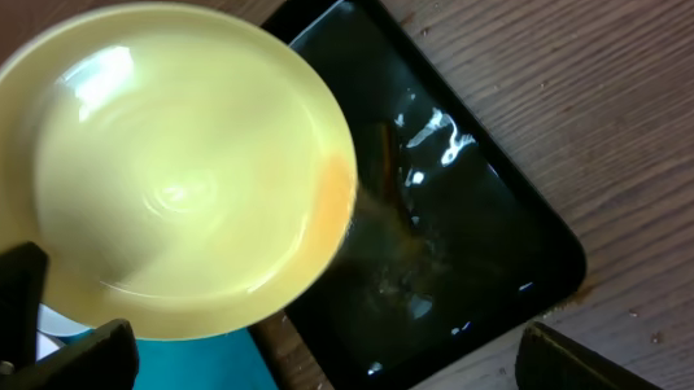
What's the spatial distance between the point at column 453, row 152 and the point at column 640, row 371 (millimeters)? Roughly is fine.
~184 mm
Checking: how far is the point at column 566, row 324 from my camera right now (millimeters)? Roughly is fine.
~290 mm
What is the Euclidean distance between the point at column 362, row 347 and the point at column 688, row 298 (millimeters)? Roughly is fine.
~213 mm
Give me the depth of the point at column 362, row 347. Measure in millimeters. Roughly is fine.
~326 mm
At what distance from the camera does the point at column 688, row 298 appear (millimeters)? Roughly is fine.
~269 mm
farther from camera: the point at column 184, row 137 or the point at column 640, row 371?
the point at column 640, row 371
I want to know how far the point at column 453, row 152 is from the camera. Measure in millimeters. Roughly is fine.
~304 mm
